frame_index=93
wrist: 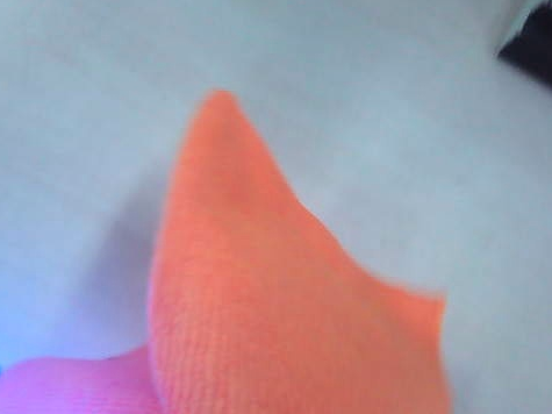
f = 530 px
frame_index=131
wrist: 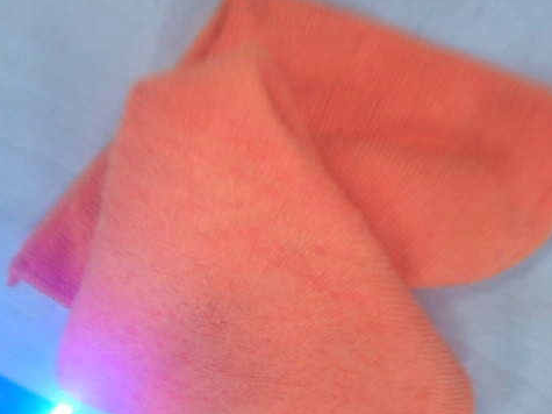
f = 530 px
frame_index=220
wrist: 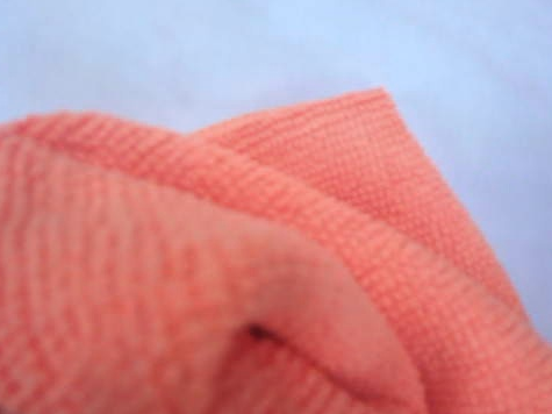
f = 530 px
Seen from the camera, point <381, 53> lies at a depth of 13.6 centimetres.
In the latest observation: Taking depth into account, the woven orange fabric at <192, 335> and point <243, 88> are 7.3 centimetres apart.
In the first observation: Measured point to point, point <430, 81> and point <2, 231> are 27.3 centimetres apart.
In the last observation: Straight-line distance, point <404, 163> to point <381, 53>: 3.6 centimetres.
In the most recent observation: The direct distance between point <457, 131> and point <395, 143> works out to 2.6 centimetres.
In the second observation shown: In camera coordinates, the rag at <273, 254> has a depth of 21.4 centimetres.
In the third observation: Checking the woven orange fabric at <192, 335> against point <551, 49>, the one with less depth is the woven orange fabric at <192, 335>.
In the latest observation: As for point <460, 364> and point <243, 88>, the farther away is point <243, 88>.
